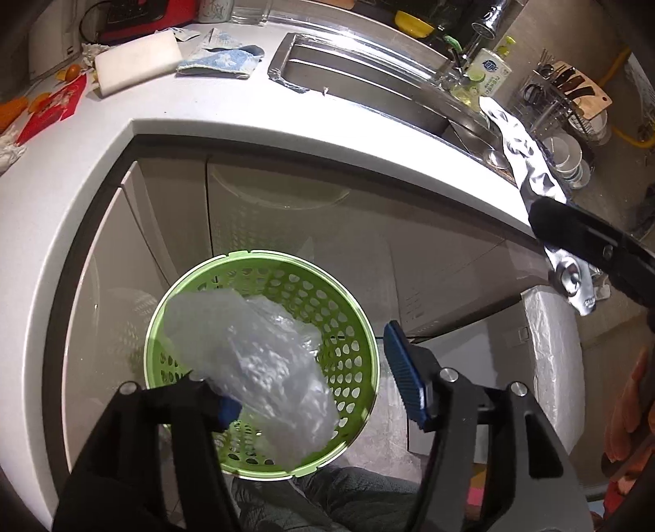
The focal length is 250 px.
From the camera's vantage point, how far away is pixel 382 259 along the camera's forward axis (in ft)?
1.327

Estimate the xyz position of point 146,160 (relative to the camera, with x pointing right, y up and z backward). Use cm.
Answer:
(-18.0, 10.8, -19.4)

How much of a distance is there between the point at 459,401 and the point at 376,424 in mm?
1077

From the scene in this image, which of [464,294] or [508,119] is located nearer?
[508,119]

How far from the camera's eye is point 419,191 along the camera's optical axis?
10.04 inches

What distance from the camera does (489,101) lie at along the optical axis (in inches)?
3.39

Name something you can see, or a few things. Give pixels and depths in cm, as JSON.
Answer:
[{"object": "green basket", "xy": [352, 327], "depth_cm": 32.0}]

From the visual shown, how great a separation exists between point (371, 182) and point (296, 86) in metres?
0.141

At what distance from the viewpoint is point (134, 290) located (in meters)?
0.234

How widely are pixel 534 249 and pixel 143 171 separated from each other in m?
0.633

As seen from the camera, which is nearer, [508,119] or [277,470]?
[508,119]

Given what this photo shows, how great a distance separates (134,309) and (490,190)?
1.563 ft

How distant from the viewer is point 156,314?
0.741 ft

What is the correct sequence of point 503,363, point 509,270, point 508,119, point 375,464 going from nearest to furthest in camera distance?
point 508,119 → point 509,270 → point 503,363 → point 375,464

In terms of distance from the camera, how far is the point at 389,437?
898mm

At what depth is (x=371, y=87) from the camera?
1.739ft

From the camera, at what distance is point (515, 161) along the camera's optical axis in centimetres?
8.2

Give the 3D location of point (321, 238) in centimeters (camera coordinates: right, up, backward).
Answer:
(-0.3, 3.9, -34.6)
